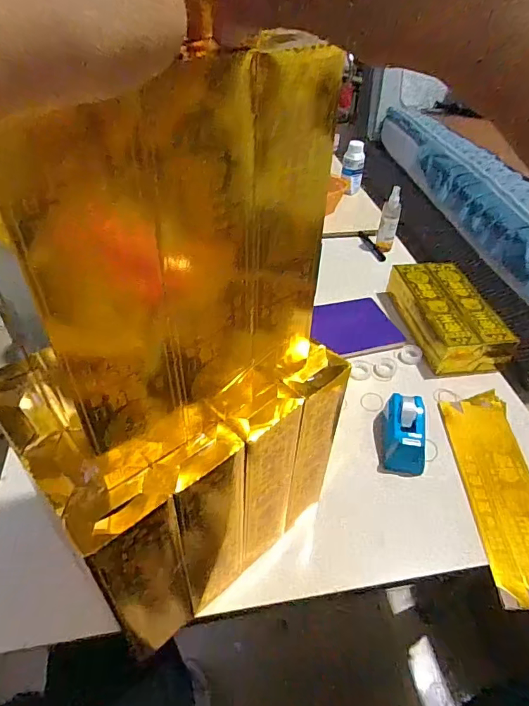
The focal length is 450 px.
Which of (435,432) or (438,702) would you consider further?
(438,702)

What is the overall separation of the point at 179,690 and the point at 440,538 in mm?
385

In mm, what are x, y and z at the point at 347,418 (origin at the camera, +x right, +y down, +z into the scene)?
(130, 101, 708)

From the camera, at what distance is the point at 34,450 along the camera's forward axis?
350 mm

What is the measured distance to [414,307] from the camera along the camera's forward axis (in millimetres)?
862

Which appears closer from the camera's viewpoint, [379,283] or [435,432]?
[435,432]

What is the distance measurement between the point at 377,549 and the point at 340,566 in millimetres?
54

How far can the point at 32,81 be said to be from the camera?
0.12 metres

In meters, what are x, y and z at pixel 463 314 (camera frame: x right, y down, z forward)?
(0.355, -0.070, 0.805)

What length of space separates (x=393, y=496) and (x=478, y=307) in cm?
40.8

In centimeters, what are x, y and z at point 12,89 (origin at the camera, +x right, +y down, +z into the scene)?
(-6.4, -6.7, 11.5)

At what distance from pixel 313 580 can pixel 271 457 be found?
0.763 ft

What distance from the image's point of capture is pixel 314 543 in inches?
22.99

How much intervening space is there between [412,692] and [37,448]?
3.039 ft

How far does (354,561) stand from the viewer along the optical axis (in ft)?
1.87

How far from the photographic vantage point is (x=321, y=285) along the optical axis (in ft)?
3.25

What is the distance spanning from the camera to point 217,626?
96.2 centimetres

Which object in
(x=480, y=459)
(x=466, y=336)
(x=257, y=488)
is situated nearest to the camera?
(x=257, y=488)

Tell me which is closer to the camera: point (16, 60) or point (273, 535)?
point (16, 60)

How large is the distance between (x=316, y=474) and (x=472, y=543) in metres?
0.23

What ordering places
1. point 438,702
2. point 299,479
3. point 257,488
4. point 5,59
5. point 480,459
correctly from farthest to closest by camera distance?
point 438,702 > point 480,459 > point 299,479 > point 257,488 > point 5,59

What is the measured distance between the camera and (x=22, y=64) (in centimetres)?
11.3

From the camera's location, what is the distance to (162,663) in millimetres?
569
